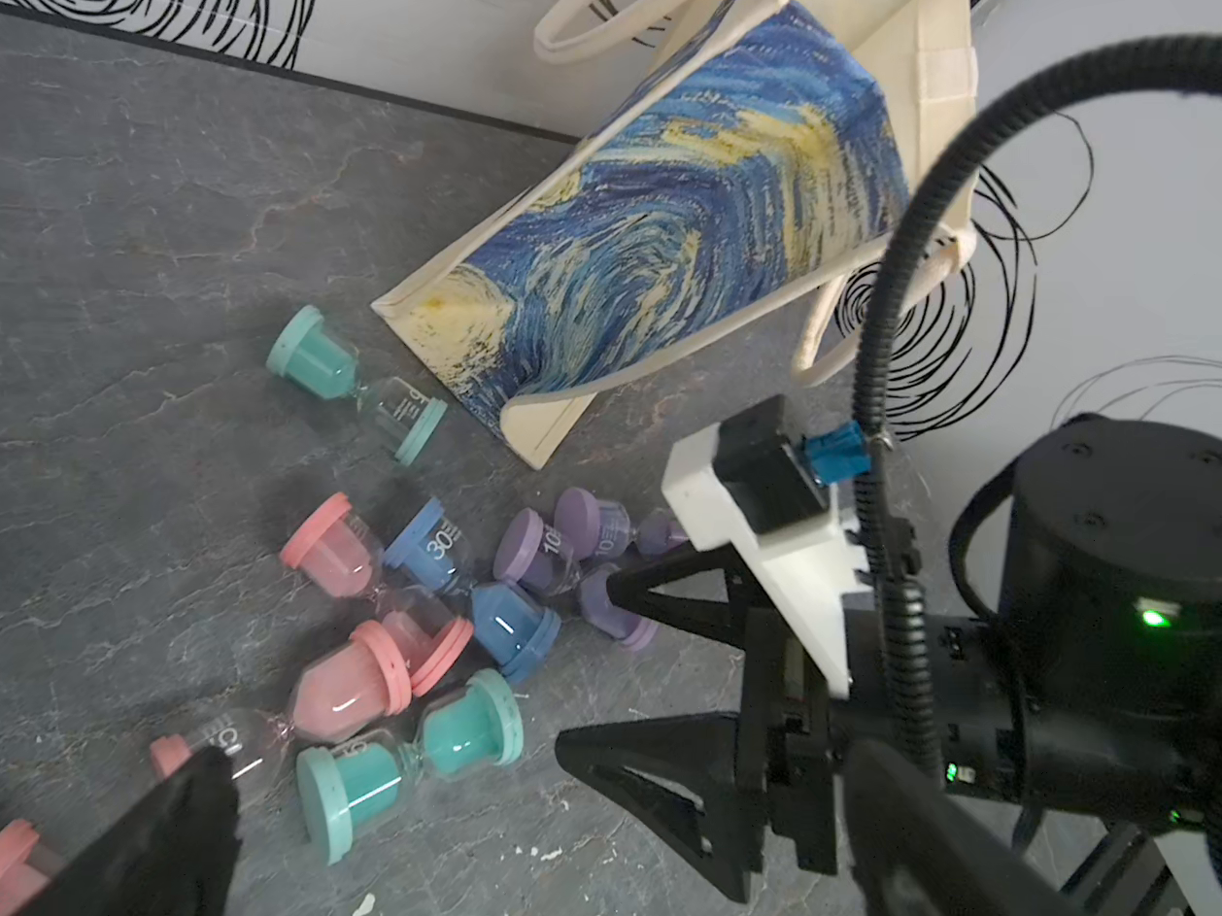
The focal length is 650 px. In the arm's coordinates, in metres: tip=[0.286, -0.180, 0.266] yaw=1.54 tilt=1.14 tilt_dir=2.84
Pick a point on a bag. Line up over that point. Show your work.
Bag: at (734, 192)
Where the gripper would land: (241, 836)
Gap right in the image ≈ 0.146 m
Gap up in the image ≈ 0.258 m
Image right, in the arm's axes = (cos(yaw), sin(yaw)) = (cos(1.54), sin(1.54)) = (0.031, 1.000)
Image up, in the arm's axes = (-sin(yaw), cos(yaw)) = (-1.000, 0.031)
Move = gap right · image right + gap up · image up = 0.146 · (0.031, 1.000) + 0.258 · (-1.000, 0.031) = (-0.253, 0.154) m
Goal = tip + move = (0.286, -0.180) + (-0.253, 0.154) = (0.033, -0.026) m
Length of the move = √((-0.253)² + 0.154²) = 0.296 m
Lined up to begin with (within 0.02 m)? 0.296 ≥ 0.02, so no
